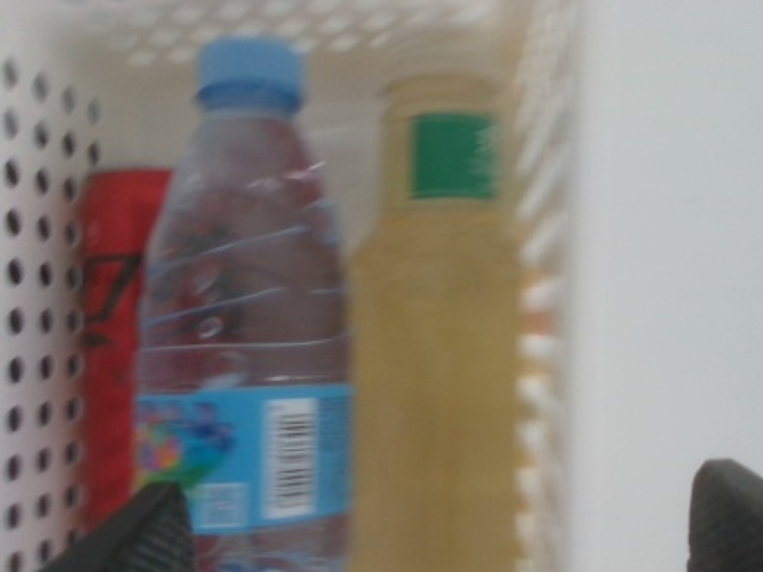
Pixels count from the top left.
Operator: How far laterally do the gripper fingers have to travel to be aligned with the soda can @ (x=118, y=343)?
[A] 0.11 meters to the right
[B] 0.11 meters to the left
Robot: [B]
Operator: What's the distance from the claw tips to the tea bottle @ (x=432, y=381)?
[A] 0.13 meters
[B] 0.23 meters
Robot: [A]
